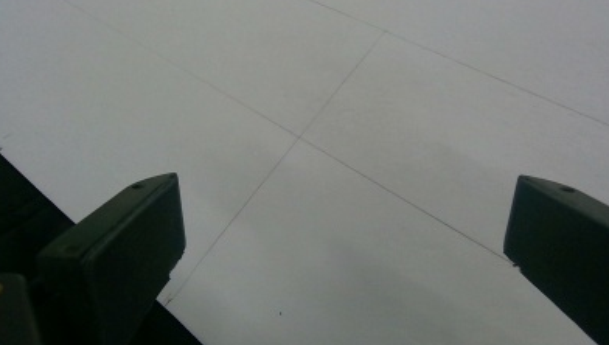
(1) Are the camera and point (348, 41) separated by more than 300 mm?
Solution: No
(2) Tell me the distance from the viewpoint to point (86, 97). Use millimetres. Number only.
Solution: 225
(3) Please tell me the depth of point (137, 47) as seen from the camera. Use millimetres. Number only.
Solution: 237
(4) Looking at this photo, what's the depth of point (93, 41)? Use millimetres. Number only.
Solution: 246
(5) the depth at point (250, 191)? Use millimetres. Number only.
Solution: 183
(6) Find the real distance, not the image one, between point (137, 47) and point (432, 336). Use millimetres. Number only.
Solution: 252
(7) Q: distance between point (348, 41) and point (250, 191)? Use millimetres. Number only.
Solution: 115
